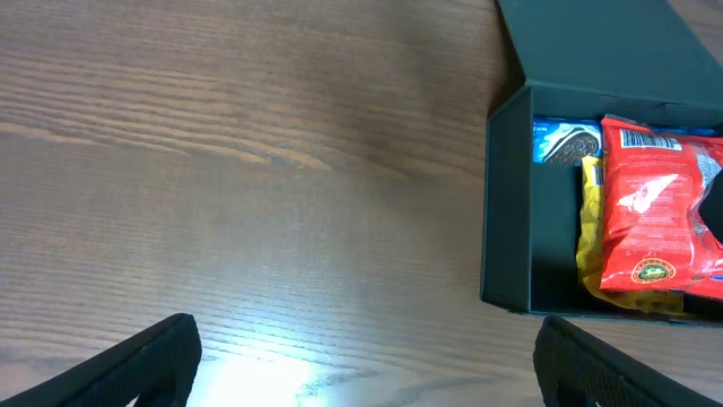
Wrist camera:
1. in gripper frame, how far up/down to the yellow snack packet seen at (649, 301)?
down: 14.3 cm
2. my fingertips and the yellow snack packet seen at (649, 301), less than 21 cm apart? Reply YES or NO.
NO
